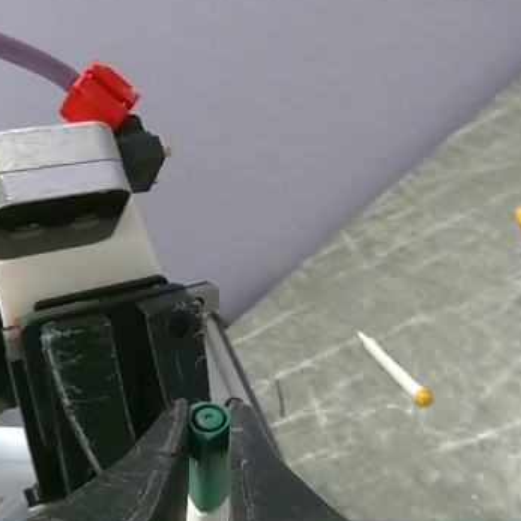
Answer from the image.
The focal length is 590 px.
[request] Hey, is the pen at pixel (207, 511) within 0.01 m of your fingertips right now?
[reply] No
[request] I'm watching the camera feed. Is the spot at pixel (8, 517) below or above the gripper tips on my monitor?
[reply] Below
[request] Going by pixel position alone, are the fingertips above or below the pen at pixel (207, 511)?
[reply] Above
